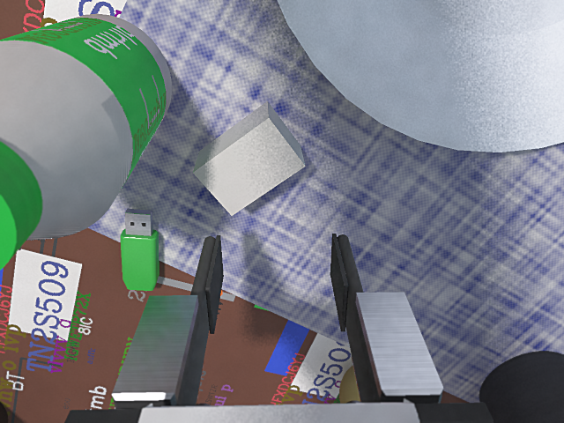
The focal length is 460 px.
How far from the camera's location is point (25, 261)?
23.5 cm

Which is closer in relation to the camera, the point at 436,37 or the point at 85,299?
the point at 436,37

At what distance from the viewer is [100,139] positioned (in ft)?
0.383

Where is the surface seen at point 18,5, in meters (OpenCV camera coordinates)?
(-0.103, -0.080, 0.180)

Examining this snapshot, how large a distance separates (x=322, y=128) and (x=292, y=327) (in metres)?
0.118

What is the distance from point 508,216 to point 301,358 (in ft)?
0.460

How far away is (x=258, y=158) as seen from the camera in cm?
18.8

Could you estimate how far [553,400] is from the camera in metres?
0.248

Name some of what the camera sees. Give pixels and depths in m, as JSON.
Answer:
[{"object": "plug", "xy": [139, 250], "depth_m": 0.224}, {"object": "bottle", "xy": [73, 122], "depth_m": 0.111}, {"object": "block", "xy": [248, 159], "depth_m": 0.188}]

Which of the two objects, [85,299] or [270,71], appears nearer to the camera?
[270,71]

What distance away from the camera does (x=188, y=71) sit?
195mm

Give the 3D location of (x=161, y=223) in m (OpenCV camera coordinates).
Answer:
(-0.059, 0.006, 0.228)

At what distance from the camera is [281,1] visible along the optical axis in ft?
0.534

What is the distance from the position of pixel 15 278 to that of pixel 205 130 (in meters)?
0.130

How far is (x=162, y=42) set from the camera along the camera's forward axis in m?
0.189

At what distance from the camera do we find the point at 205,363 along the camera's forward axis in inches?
10.82

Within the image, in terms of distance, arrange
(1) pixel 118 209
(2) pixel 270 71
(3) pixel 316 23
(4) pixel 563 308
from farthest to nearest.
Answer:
1. (4) pixel 563 308
2. (1) pixel 118 209
3. (2) pixel 270 71
4. (3) pixel 316 23

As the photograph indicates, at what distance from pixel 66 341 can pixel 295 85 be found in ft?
0.625
